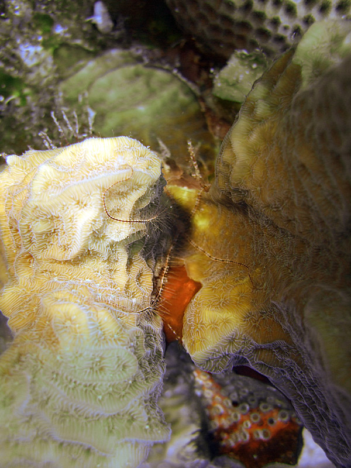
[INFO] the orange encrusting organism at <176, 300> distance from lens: 0.182 meters.
